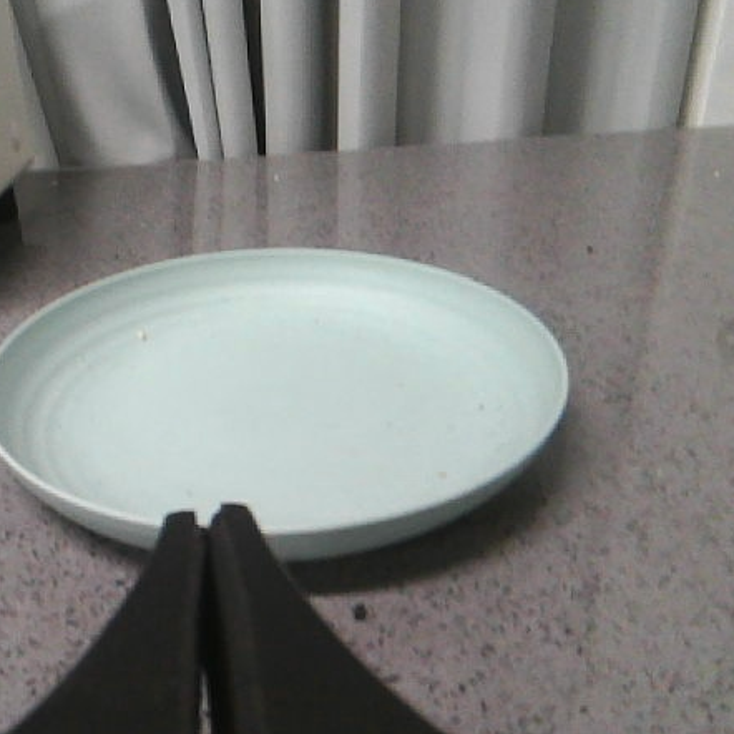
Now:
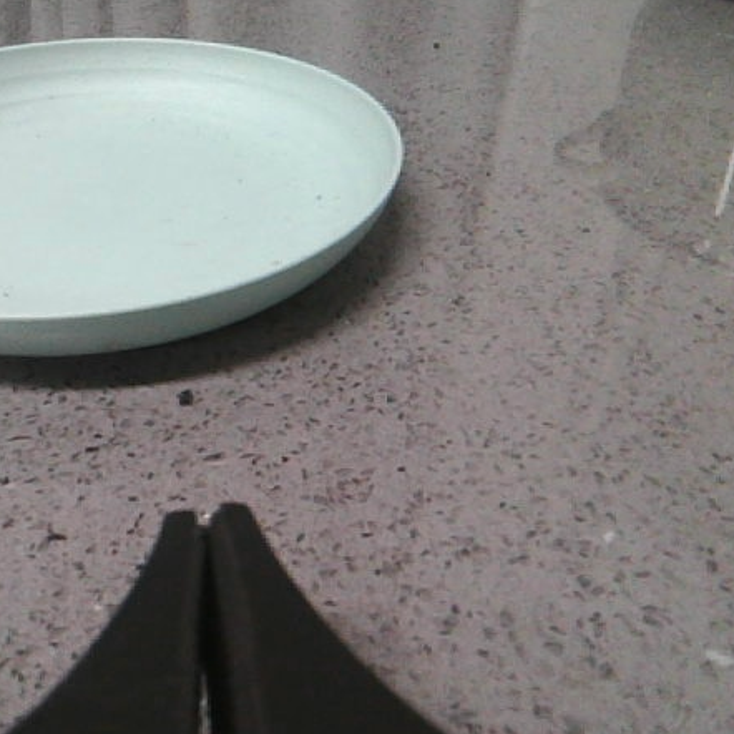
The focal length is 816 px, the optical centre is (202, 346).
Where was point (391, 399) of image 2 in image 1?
[568, 630]
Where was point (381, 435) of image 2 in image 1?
[560, 670]
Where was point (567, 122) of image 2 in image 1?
[733, 334]
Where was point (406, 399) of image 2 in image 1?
[583, 632]
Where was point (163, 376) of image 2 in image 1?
[336, 587]
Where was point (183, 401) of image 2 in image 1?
[357, 615]
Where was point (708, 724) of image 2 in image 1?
out of view
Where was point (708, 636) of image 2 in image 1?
out of view
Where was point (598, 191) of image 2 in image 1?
out of view
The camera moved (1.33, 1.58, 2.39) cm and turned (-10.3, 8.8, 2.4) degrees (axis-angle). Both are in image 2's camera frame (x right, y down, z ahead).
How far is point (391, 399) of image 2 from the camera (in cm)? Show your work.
Same point in image 1: (568, 630)
Lens distortion: small
With the camera's turn undone = (568, 630) rotated by (10.3, -8.8, -2.4) degrees = (422, 452)
Parallax in y = 452 - 399 = 53 px
Pixels from centre = 452 - 346 = 106 px
Depth = (focal length * move down - pixels from centre * move ahead) / parallax = (816 * 1.58 - 106 * 2.39) / 53 = (1289.28 - 253.34) / 53 = 1035.94 / 53 = 19.5 cm
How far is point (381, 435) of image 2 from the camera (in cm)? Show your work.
Same point in image 1: (560, 670)
Lens distortion: small
With the camera's turn undone = (560, 670) rotated by (10.3, -8.8, -2.4) degrees = (414, 487)
Parallax in y = 487 - 435 = 52 px
Pixels from centre = 487 - 346 = 141 px
Depth = (focal length * move down - pixels from centre * move ahead) / parallax = (816 * 1.58 - 141 * 2.39) / 52 = (1289.28 - 336.99) / 52 = 952.29 / 52 = 18.3 cm
